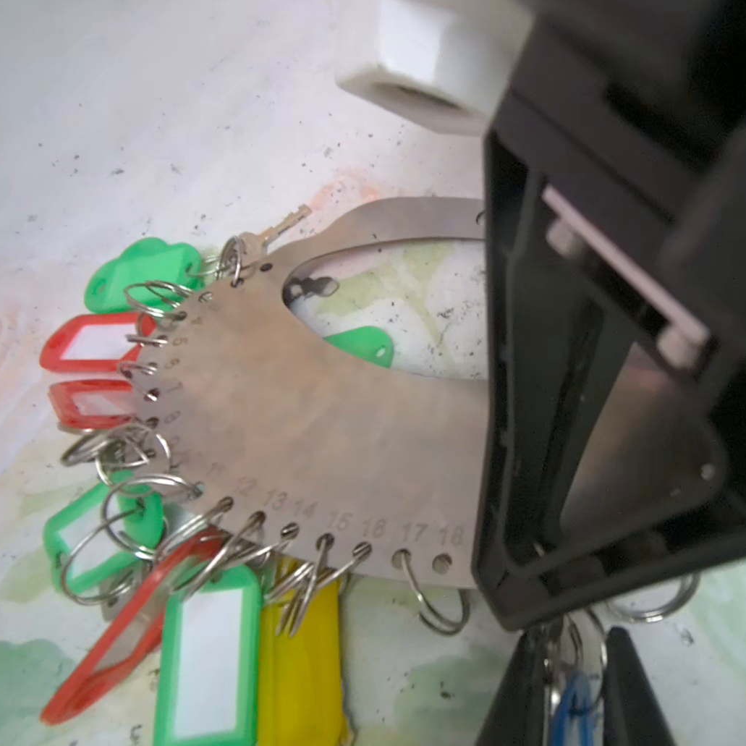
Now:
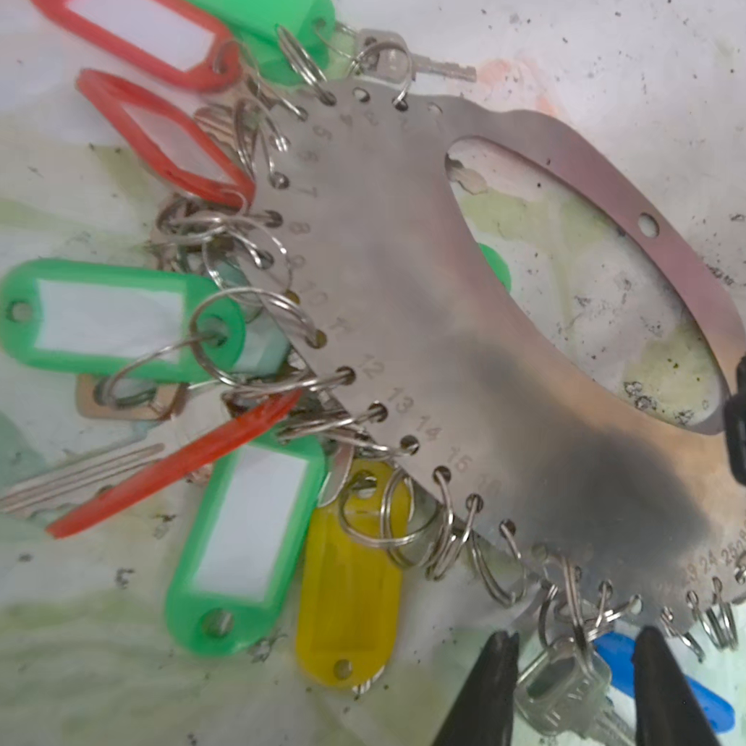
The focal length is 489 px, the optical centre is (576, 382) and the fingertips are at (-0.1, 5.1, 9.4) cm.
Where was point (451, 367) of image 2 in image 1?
[317, 447]
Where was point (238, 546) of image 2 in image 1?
[207, 686]
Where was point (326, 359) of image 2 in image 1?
[207, 501]
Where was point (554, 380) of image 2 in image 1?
[422, 402]
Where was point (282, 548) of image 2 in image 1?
[241, 673]
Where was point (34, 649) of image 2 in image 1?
out of view
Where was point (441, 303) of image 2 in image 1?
[299, 402]
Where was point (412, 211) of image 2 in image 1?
[261, 348]
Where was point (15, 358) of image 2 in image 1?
[62, 593]
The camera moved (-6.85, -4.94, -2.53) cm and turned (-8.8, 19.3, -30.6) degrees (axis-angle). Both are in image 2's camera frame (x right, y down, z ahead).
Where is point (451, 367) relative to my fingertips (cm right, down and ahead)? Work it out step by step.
Match in image 1: (317, 447)
Lens distortion: small
Corrected for the turn = (317, 447) rotated by (8.8, -19.3, 30.6) degrees = (76, 144)
Shift in x = 76 - 451 = -375 px
Pixels from centre = 76 - 576 = -500 px
Depth = (focal length · move right - pixels from centre · move ahead) / shift = (489 · (-6.85) - (-500) · (-2.53)) / (-375) = (-3349.65 - 1265) / (-375) = -4614.65 / (-375) = 12.3 cm
Right of the camera = (x - centre x) · depth / focal length = (451 - 576) · 12.3 / 489 = -3.1 cm
Down from the camera = (y - centre y) · depth / focal length = (367 - 382) · 12.3 / 489 = -0.4 cm
Offset = (right, down, depth) - fingertips = (-3.1, -0.4, 12.3) - (-0.1, 5.1, 9.4) = (-3.0, -5.5, 2.9) cm
Between the fingers? no
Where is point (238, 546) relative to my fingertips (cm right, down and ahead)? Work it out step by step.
Match in image 1: (207, 686)
Lens distortion: small
Corrected for the turn = (207, 686) rotated by (8.8, -19.3, 30.6) degrees = (-265, 342)
Shift in x = -265 - 238 = -503 px
Pixels from centre = -265 - 576 = -841 px
Depth = (focal length · move right - pixels from centre · move ahead) / shift = (489 · (-6.85) - (-841) · (-2.53)) / (-503) = (-3349.65 - 2127.73) / (-503) = -5477.38 / (-503) = 10.9 cm
Right of the camera ≈ -7.5 cm
Down from the camera ≈ 3.4 cm
Offset = (right, down, depth) - fingertips = (-7.5, 3.4, 10.9) - (-0.1, 5.1, 9.4) = (-7.4, -1.7, 1.5) cm
Between the fingers? no
